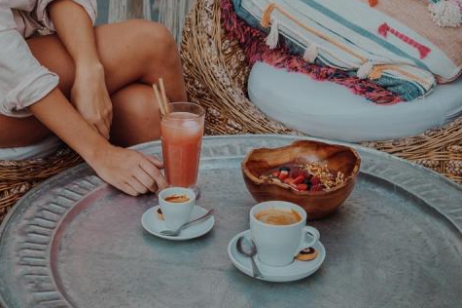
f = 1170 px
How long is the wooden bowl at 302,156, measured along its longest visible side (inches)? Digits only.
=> 7.2
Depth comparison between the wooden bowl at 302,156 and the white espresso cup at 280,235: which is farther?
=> wooden bowl
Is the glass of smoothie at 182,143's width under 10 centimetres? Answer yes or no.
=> yes
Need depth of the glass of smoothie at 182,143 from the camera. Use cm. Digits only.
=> 192.1
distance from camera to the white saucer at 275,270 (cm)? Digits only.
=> 166.7
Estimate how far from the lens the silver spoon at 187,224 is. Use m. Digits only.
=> 1.800
